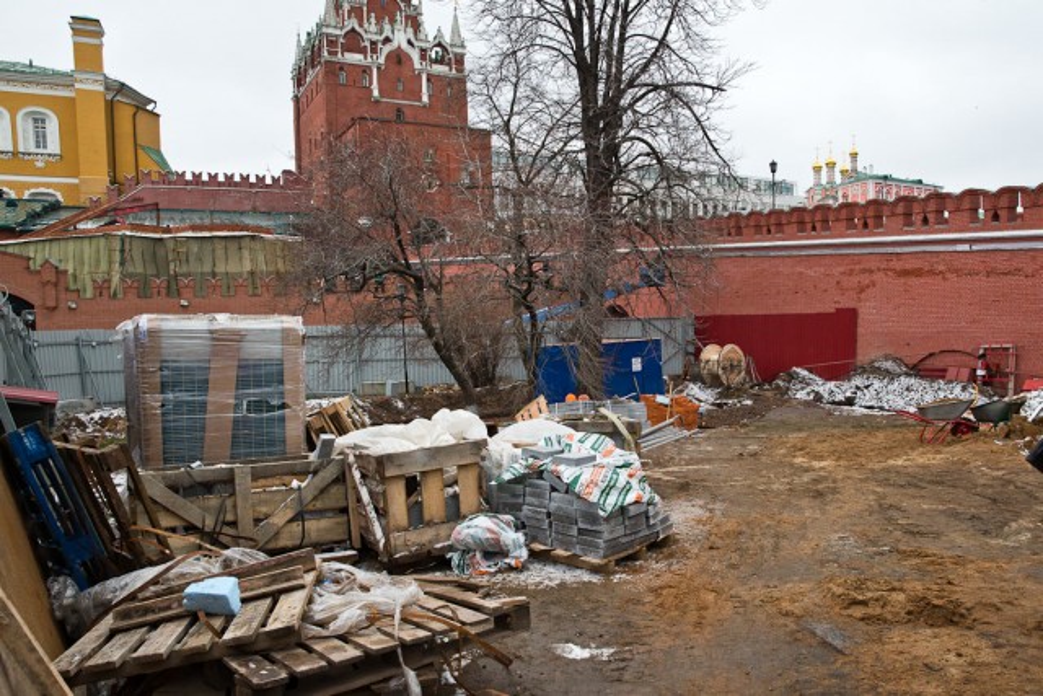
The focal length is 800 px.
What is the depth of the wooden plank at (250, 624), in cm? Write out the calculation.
Endpoints: (264, 597), (233, 646)
True span ≈ 30.9 cm
Apparent span = √((264 − 233)² + (646 − 597)²) = 58 px
Distance from the camera = focal length × true span / apparent span = 800 × 30.9 / 58 = 426.2 cm
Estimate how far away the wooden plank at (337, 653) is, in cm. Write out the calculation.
Endpoints: (303, 640), (364, 656)
True span ≈ 33.3 cm
Apparent span = √((364 − 303)² + (656 − 640)²) = 63 px
Distance from the camera = focal length × true span / apparent span = 800 × 33.3 / 63 = 422.9 cm
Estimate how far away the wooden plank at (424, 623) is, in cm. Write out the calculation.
Endpoints: (401, 618), (452, 630)
True span ≈ 30.7 cm
Apparent span = √((452 − 401)² + (630 − 618)²) = 52 px
Distance from the camera = focal length × true span / apparent span = 800 × 30.7 / 52 = 472.3 cm
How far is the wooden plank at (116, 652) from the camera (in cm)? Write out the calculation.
Endpoints: (83, 671), (149, 626)
True span ≈ 40.1 cm
Apparent span = √((149 − 83)² + (671 − 626)²) = 80 px
Distance from the camera = focal length × true span / apparent span = 800 × 40.1 / 80 = 401.0 cm
